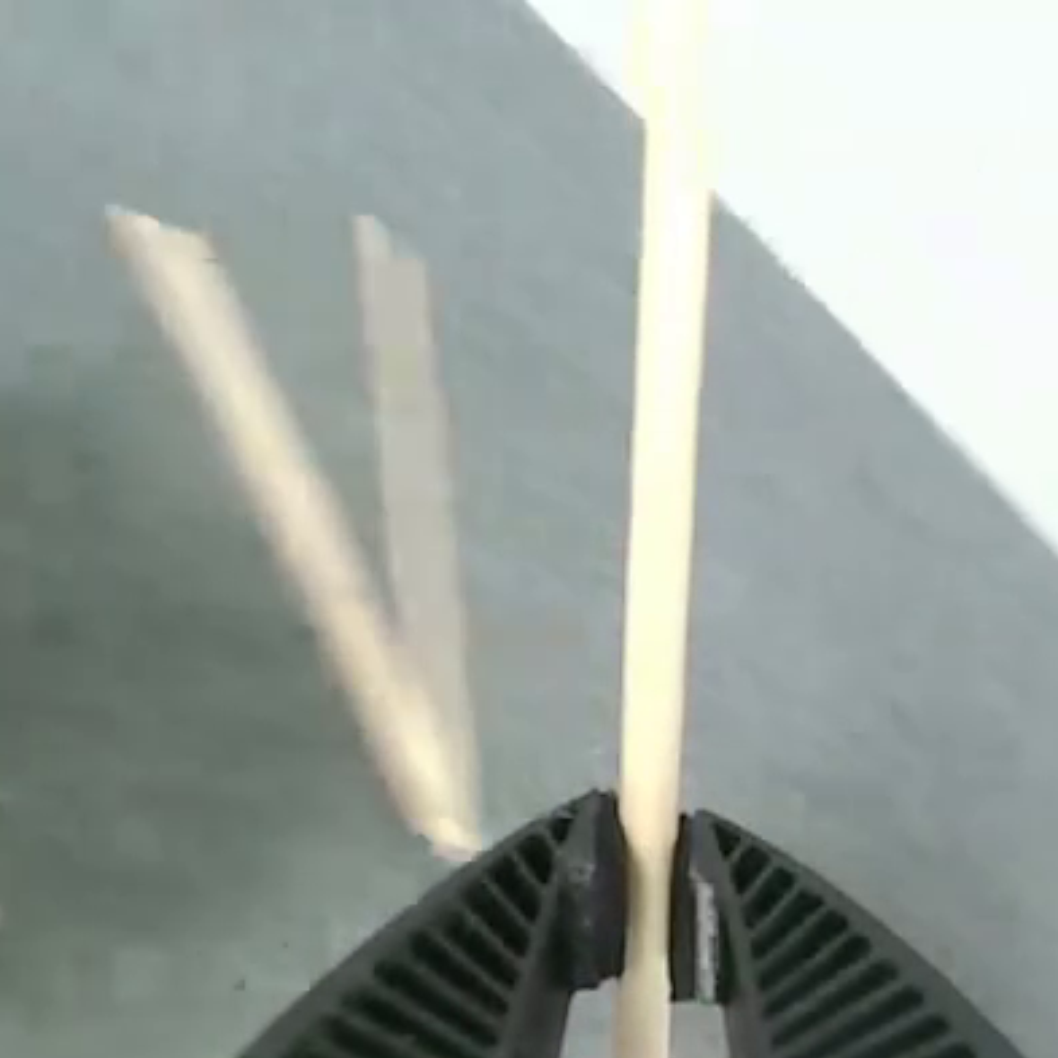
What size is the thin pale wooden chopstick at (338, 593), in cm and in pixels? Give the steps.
True size ≈ 20.2 cm
Endpoints: (150, 219), (446, 808)
Size in the image = √((446 − 150)² + (808 − 219)²) = 659 px
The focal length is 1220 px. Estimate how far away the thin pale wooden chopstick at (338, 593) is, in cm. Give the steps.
Distance from the camera = focal length × true size ÷ size in the image = 1220 × 20.2 ÷ 659 = 37.4 cm
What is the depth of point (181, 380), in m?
0.36
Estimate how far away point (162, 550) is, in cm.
34.3
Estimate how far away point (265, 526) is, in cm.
35.7
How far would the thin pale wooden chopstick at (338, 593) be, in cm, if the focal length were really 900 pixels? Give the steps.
Distance from the camera = focal length × true size ÷ size in the image = 900 × 20.2 ÷ 659 = 27.6 cm
